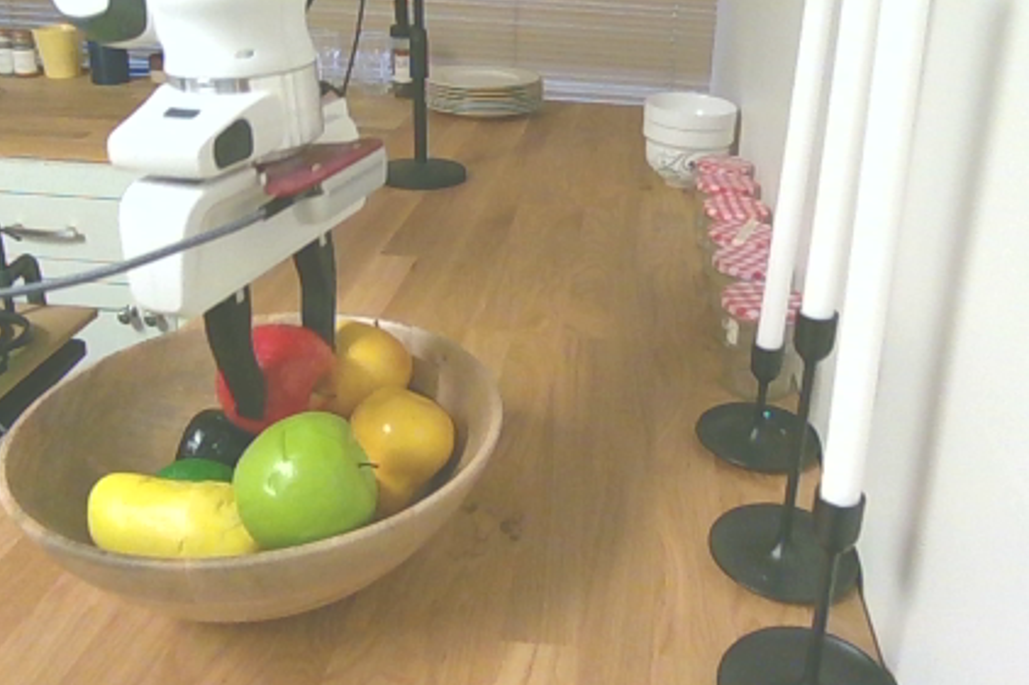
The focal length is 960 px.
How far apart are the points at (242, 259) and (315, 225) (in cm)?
7.3
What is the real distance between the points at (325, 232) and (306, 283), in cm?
3.8
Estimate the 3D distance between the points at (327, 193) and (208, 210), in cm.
11.1
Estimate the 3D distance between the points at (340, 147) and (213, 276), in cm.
14.3
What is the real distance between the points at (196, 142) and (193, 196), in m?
0.030
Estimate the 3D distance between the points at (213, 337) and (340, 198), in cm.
12.4
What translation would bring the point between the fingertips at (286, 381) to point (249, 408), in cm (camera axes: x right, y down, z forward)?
-1.2, 1.0, -3.7
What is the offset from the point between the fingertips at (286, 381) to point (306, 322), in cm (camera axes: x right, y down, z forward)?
0.7, -3.7, 2.1
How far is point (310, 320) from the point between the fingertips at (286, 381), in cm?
4.5
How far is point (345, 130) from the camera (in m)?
0.646
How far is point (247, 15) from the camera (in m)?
0.524
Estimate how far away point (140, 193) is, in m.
0.509
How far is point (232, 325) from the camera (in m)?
0.571
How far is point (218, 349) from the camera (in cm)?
58.8
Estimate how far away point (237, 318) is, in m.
0.573
